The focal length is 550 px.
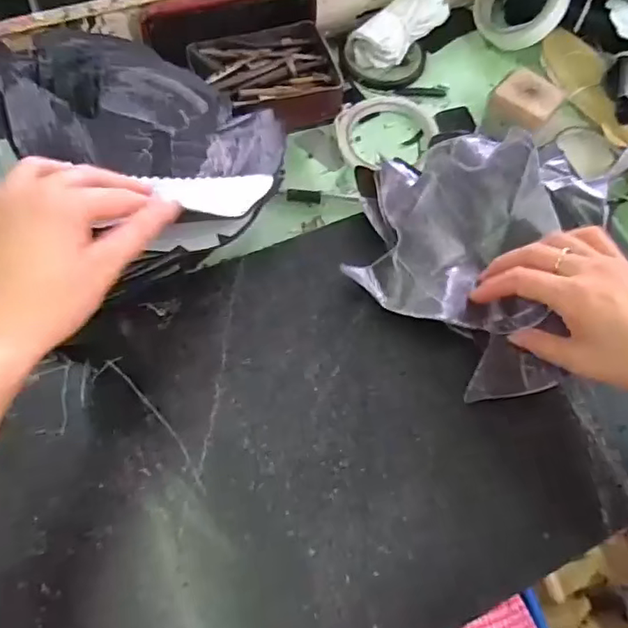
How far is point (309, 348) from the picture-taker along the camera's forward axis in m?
0.409

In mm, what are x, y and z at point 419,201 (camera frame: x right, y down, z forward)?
(85, -89, 425)

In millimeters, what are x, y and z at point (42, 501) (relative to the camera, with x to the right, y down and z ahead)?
(-168, 117, 368)

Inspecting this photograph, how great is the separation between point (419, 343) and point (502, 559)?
15.5 centimetres

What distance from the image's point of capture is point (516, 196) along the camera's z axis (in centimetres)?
41.7

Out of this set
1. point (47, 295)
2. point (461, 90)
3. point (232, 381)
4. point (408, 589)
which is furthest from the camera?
point (461, 90)

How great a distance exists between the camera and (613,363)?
1.043 ft

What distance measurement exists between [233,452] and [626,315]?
266mm

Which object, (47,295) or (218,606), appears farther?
(218,606)

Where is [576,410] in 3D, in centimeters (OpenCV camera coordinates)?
(19.4, 7.1, 38.9)

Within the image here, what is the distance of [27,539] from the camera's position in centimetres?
36.0

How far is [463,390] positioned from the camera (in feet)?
1.289

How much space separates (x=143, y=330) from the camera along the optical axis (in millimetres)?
417

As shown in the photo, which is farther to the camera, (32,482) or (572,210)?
(572,210)

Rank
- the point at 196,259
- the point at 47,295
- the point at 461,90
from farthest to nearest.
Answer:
the point at 461,90 → the point at 196,259 → the point at 47,295

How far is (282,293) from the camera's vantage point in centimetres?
42.7

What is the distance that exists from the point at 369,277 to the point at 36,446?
25.2 cm

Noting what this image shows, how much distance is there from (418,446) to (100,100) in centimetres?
33.6

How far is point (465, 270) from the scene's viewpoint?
409mm

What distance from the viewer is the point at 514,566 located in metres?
0.351

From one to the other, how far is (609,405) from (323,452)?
0.696 ft

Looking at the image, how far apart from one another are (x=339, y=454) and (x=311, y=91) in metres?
0.327

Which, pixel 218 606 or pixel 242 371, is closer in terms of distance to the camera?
pixel 218 606
